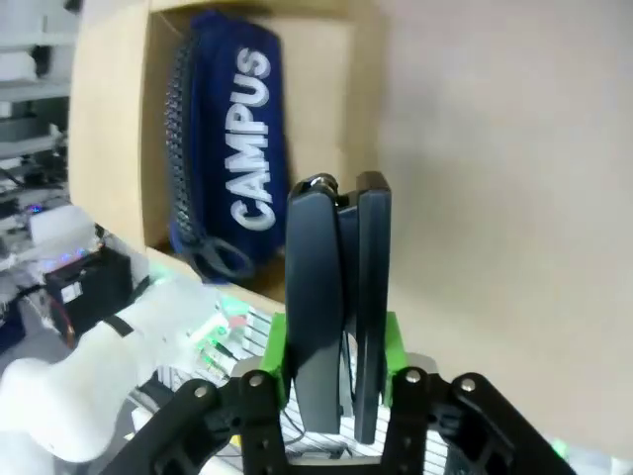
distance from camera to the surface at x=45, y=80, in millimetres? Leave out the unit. 1687
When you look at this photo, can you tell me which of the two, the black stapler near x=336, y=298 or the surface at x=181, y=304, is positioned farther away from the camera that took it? surface at x=181, y=304
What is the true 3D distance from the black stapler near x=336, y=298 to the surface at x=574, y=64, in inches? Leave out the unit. 10.3
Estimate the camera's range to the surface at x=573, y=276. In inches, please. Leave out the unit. 9.9
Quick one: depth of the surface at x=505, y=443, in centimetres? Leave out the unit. 7.8
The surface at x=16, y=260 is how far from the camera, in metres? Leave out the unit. 1.534
